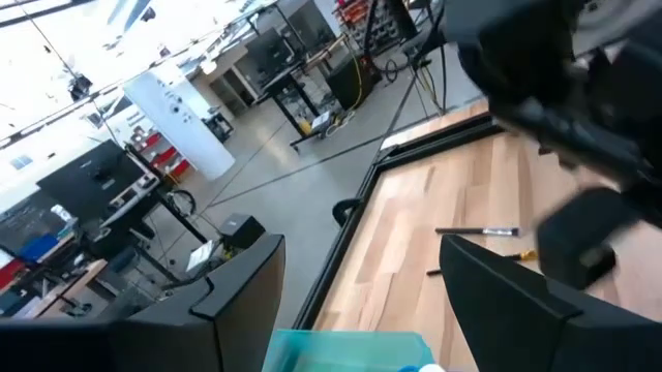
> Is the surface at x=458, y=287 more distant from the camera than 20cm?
No.
